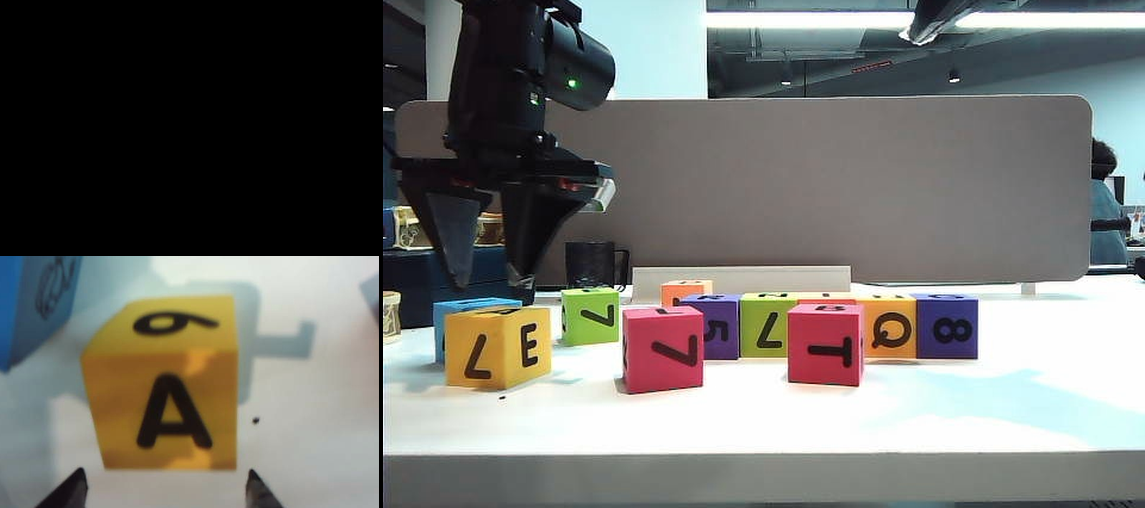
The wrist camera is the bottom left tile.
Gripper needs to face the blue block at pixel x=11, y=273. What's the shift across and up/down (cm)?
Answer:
4.1 to the left, 5.5 up
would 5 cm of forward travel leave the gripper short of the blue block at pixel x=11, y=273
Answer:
nope
